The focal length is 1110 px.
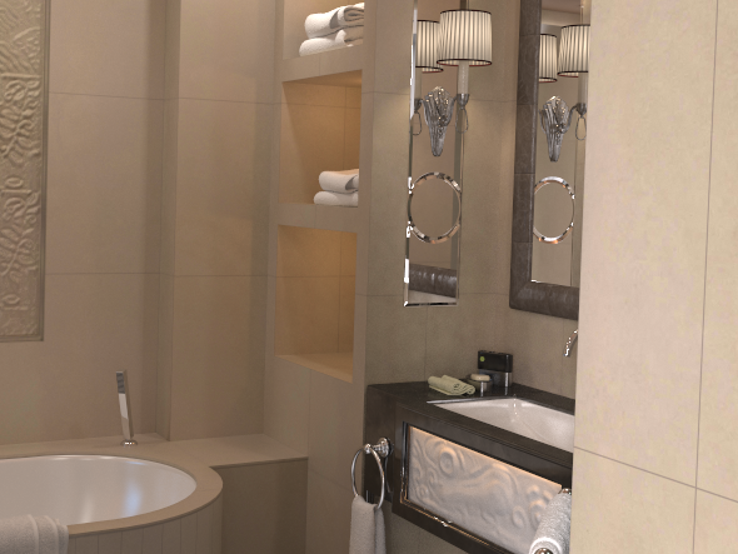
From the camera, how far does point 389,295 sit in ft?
11.6

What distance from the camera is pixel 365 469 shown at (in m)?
3.53

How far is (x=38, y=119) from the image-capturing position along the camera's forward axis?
3.86 metres

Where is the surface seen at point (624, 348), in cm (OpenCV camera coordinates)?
(30, 8, 132)

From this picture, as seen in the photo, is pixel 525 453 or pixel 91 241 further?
pixel 91 241

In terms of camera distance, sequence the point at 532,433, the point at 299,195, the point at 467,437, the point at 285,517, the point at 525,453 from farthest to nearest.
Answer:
the point at 299,195
the point at 285,517
the point at 532,433
the point at 467,437
the point at 525,453

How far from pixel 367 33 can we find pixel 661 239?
2.36 m

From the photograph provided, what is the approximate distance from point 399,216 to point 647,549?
231cm

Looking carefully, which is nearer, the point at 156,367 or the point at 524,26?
the point at 524,26

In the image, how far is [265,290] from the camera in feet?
13.7

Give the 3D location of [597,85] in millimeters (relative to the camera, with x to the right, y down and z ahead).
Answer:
(278, -233, 1350)

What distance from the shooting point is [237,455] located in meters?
3.85

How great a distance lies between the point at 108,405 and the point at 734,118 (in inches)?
128

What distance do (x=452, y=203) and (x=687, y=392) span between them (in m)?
2.42

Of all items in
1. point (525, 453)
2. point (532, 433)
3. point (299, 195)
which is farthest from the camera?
point (299, 195)

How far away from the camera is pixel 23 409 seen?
3.90 m

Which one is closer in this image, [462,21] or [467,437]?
[467,437]

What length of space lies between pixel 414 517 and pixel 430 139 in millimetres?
1188

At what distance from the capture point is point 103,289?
4006mm

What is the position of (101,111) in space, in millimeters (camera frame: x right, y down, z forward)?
(-961, -594, 3944)

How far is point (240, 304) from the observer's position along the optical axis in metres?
4.12

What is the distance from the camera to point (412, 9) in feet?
11.5

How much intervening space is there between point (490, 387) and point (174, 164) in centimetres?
140
